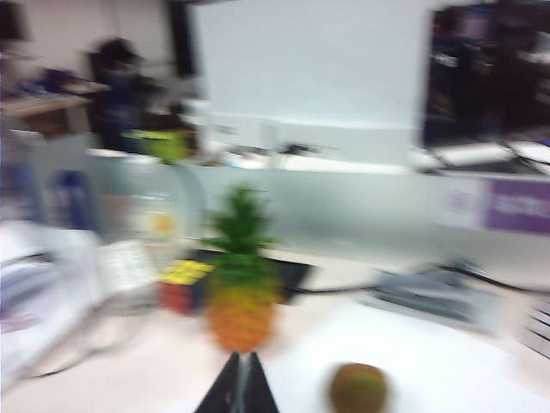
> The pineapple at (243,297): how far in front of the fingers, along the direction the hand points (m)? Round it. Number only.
0.28
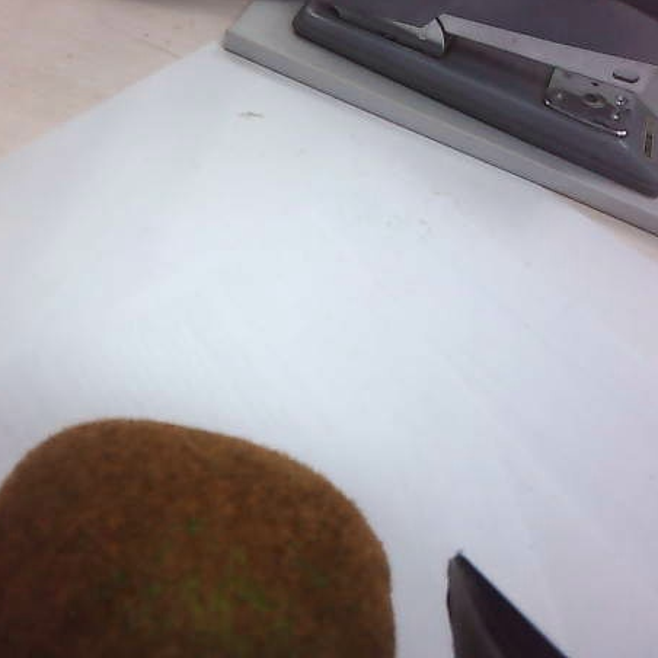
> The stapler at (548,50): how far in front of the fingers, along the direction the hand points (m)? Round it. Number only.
0.16
